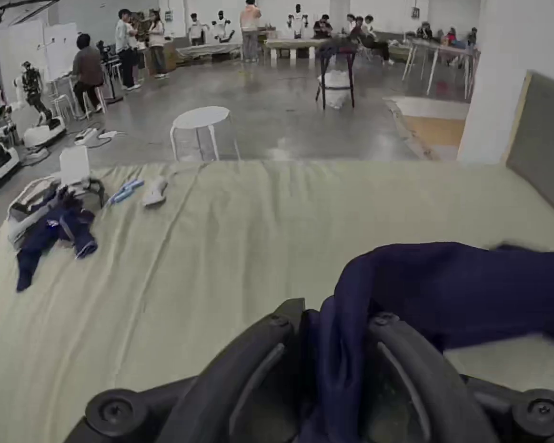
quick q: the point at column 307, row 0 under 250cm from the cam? No
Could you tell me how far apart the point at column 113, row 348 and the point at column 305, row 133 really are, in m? About 2.196m, straight-line.
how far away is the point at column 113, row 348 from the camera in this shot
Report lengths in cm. Looks like 40.8cm.
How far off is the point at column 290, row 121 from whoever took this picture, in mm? Its depth is about 2528mm.
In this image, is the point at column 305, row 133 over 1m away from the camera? Yes
